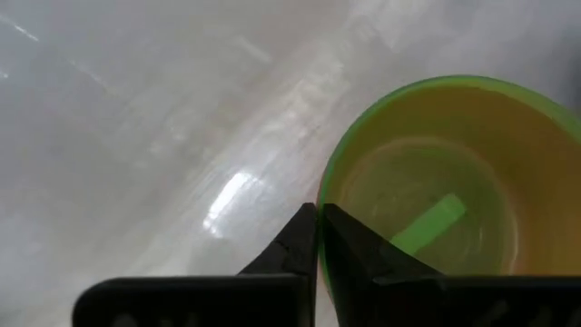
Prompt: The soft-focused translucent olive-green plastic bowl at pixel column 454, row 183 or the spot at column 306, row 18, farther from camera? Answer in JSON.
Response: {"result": "spot at column 306, row 18"}

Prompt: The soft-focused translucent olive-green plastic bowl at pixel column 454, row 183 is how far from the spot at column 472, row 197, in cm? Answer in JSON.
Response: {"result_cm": 1.2}

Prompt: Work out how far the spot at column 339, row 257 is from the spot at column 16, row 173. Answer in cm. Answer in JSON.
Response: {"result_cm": 18.8}

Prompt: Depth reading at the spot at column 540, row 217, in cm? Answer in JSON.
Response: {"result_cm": 13.5}

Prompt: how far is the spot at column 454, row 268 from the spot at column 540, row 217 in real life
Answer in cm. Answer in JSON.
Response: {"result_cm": 4.5}

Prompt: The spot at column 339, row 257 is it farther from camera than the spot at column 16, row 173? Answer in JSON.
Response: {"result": false}

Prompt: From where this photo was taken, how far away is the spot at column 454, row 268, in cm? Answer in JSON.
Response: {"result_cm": 14.8}

